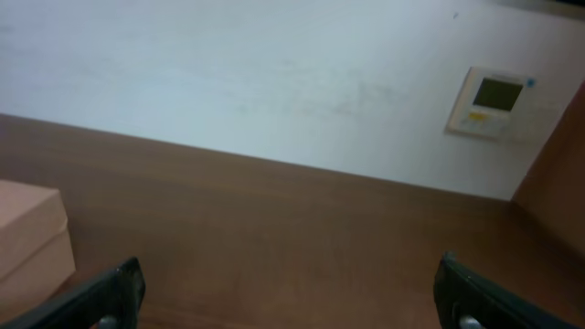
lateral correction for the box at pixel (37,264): left
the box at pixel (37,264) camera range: 25.1 centimeters
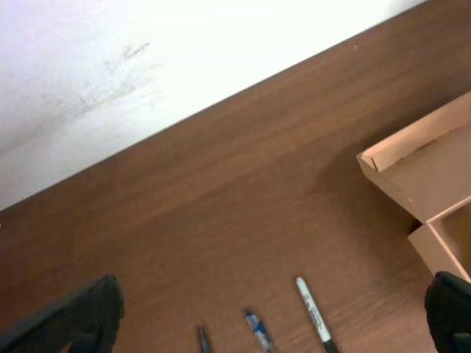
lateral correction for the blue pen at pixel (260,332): left
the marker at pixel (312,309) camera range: 42.9 centimeters
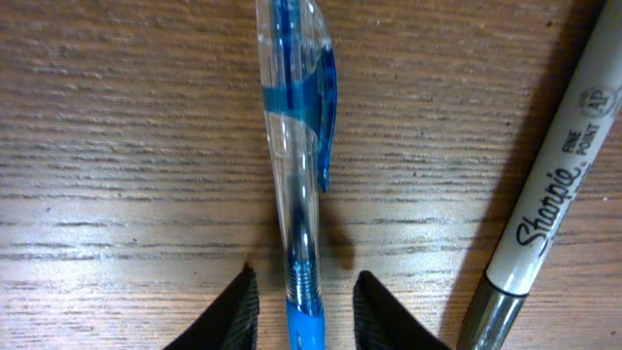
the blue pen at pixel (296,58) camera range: 6.6 centimeters
